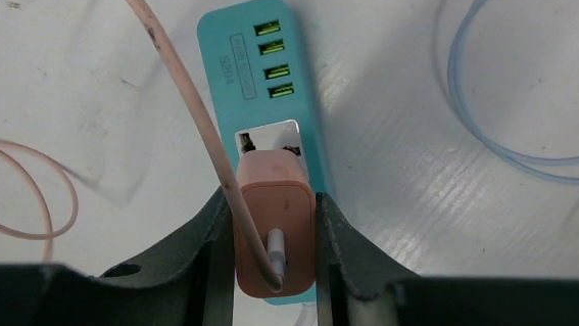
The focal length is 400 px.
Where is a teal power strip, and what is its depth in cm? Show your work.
Location: (259, 76)
Endpoints: (216, 114), (315, 92)
Apparent size = sqrt((315 - 216)**2 + (114 - 92)**2) = 101 px
Actual size ~ 5.4 cm
Depth = focal length * actual size / apparent size = 400 * 5.4 / 101 = 21.4 cm
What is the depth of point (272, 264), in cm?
12.6
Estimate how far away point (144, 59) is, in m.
0.241
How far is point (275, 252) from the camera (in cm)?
12.7
